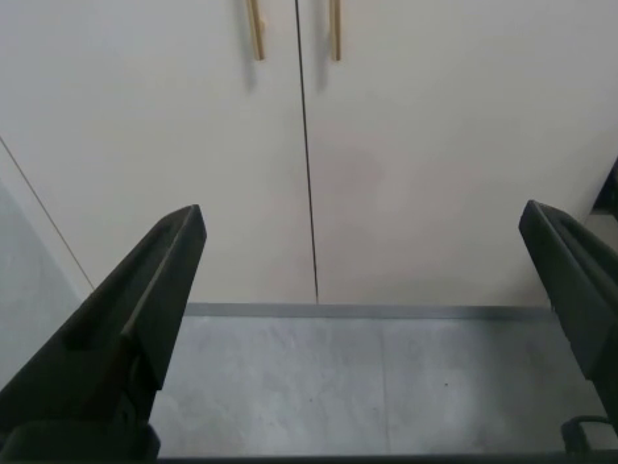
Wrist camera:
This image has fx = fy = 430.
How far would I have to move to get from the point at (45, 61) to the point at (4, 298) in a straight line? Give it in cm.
35.2 centimetres.
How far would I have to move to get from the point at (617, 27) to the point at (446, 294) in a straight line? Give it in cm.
46.6 centimetres.
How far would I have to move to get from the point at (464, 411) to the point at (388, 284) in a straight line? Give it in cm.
26.2 centimetres.
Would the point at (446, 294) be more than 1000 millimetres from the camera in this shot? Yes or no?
No.
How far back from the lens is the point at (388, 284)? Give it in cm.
73.8 centimetres.
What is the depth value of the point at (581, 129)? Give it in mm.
513 millimetres.
